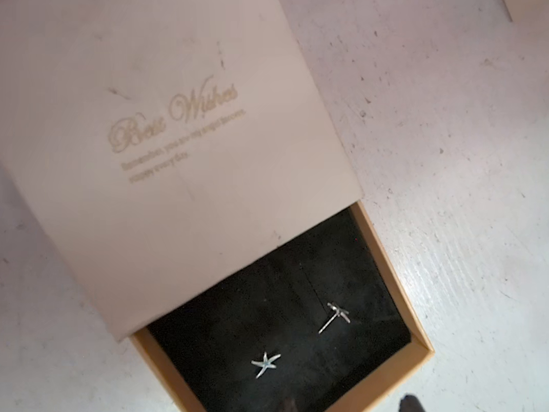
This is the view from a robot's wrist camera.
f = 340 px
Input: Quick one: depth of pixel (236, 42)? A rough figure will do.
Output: 117 mm
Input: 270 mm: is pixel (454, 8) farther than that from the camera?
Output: no
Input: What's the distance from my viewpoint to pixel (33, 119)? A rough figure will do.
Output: 111 mm
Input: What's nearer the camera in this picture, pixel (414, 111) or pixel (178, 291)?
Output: pixel (178, 291)
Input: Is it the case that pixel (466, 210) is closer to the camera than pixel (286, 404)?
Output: no
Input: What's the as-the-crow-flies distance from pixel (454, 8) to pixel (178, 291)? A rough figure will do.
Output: 172 mm
